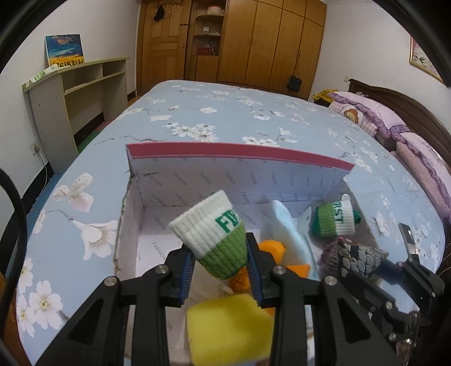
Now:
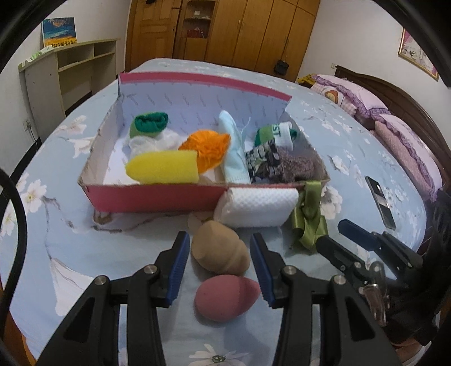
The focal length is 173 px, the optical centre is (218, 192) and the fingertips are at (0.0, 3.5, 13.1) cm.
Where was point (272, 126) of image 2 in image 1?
[333, 208]
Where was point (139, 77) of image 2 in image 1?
[160, 151]
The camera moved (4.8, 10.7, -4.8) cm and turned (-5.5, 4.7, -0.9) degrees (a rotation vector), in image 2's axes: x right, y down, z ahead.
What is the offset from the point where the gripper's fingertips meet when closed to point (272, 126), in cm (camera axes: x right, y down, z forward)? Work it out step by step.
In image 1: (333, 208)
Lens distortion: too large to triangulate
Depth by eye ≈ 24.3 cm
Right of the camera ≈ 8.3 cm
Down from the camera ≈ -10.1 cm
From the fingertips = (right, down, depth) - fingertips = (8.3, -10.1, 24.3) - (0.0, 3.5, 13.1) = (8.3, -13.6, 11.2) cm
Between the fingers? no
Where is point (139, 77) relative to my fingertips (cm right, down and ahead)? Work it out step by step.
In image 1: (160, 151)
Lens distortion: too large to triangulate
Depth by eye ≈ 18.2 cm
Right of the camera ≈ -10.9 cm
Down from the camera ≈ -15.8 cm
From the fingertips = (right, down, depth) - fingertips = (-10.9, -15.8, 18.2) - (0.0, 3.5, 13.1) = (-10.9, -19.3, 5.1) cm
Between the fingers? no
